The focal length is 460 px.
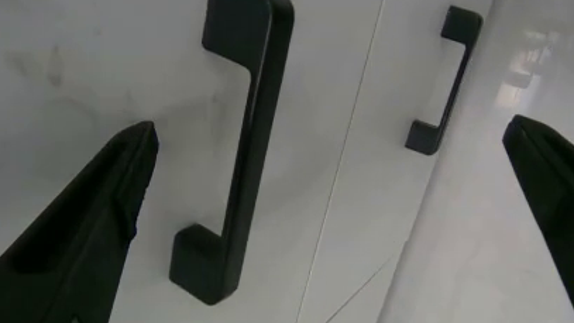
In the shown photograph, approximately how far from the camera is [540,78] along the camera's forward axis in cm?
43.7

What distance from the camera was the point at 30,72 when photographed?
9.3cm

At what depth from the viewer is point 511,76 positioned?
17.73 inches

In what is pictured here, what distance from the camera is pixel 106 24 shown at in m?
0.103

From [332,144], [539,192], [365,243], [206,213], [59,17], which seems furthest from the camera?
[365,243]

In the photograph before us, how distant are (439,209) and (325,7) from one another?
15.11 inches

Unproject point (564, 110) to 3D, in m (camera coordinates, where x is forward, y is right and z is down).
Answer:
(0.431, 0.265, -0.048)

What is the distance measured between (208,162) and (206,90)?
0.086 feet

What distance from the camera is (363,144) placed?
28.1cm

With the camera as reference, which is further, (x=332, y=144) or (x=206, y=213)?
(x=332, y=144)

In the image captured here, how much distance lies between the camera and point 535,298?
482mm

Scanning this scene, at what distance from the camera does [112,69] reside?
0.109 metres

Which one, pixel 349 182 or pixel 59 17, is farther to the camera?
pixel 349 182

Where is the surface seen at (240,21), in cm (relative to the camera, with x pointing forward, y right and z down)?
(12.4, -1.2, -3.7)

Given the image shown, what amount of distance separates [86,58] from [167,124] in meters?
0.034

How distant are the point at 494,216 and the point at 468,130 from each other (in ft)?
0.317

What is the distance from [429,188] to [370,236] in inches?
7.12

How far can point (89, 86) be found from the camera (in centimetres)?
10.6

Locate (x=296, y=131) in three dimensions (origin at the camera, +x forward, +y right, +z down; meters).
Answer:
(0.207, 0.005, -0.013)

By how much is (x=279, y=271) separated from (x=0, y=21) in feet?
0.630

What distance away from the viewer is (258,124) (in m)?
0.135

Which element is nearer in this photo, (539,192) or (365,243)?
(539,192)

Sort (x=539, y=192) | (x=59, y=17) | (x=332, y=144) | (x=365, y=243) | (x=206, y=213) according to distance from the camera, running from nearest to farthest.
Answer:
1. (x=59, y=17)
2. (x=539, y=192)
3. (x=206, y=213)
4. (x=332, y=144)
5. (x=365, y=243)
